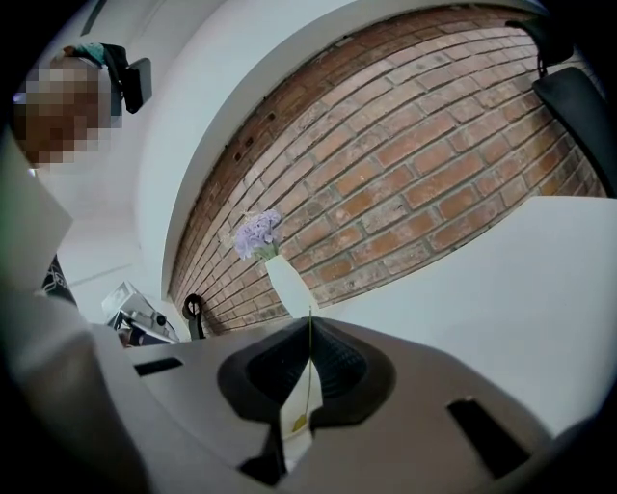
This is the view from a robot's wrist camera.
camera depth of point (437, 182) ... 26 centimetres
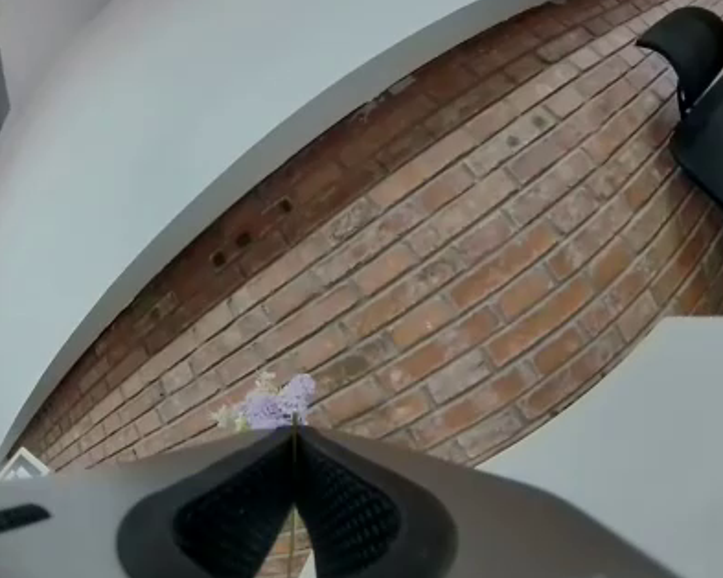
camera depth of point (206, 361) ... 56 centimetres
